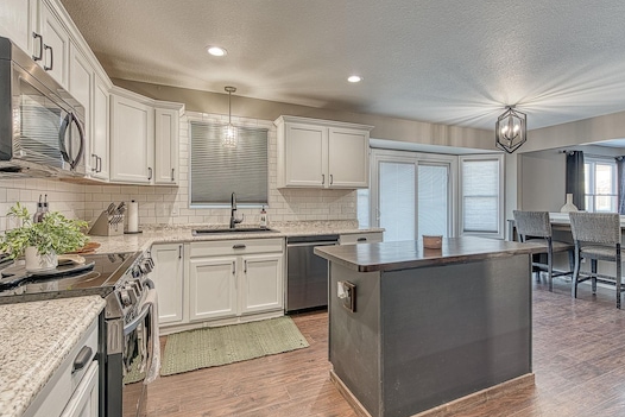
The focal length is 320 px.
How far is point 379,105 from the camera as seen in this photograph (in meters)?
4.12

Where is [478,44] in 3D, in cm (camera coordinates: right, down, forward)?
(132, -131, 250)

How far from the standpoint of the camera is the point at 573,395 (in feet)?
6.65

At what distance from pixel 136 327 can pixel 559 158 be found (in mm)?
7066

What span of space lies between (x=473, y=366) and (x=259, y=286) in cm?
196

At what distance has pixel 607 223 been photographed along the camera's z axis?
3.62 m

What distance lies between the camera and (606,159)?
246 inches

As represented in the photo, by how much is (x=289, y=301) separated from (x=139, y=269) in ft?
5.94

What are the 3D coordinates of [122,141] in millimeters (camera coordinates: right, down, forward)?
(-1672, -592, 2842)

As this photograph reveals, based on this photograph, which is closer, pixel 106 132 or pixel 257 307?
pixel 106 132

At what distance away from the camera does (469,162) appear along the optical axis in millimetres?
5741

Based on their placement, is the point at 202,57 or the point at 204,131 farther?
the point at 204,131

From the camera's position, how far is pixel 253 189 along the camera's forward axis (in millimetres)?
3831

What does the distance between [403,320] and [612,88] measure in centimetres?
371

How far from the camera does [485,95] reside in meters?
3.67

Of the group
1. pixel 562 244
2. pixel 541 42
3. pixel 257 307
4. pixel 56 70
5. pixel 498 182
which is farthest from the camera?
pixel 498 182

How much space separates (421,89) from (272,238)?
230cm

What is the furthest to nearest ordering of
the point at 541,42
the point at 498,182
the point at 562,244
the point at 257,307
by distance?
the point at 498,182
the point at 562,244
the point at 257,307
the point at 541,42

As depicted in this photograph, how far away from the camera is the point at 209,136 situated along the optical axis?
142 inches

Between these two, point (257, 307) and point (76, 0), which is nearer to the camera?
point (76, 0)

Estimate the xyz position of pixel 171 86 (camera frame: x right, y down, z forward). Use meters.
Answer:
(-1.50, -1.31, 3.41)

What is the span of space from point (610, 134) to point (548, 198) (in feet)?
5.39

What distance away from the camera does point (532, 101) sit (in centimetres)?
388
